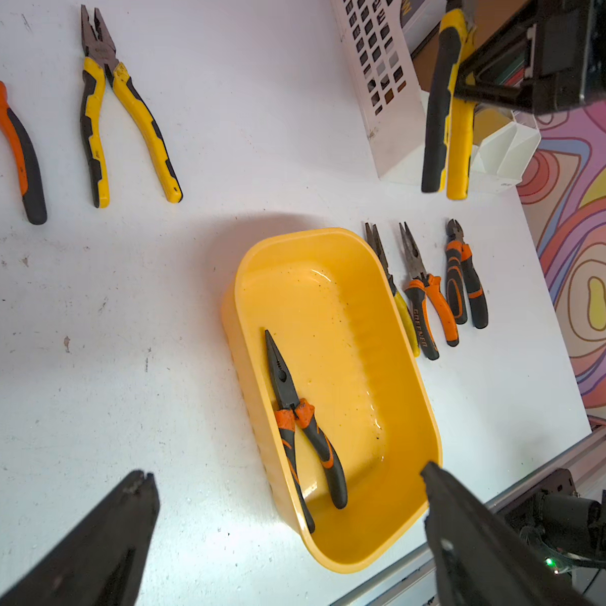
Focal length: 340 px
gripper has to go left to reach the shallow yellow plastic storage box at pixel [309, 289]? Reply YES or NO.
NO

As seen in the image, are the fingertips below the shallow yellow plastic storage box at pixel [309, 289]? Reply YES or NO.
YES

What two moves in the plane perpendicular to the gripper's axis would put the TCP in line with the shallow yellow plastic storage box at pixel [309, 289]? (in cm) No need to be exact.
Right: 3 cm and down: 7 cm

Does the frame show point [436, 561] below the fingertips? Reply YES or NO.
YES

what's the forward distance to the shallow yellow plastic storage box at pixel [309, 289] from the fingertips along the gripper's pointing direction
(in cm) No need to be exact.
Approx. 26 cm

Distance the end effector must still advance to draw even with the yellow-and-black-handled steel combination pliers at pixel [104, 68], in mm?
Approx. 285 mm

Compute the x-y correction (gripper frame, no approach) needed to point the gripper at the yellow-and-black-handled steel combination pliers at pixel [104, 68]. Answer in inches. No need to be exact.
Left: 6 in and up: 5 in

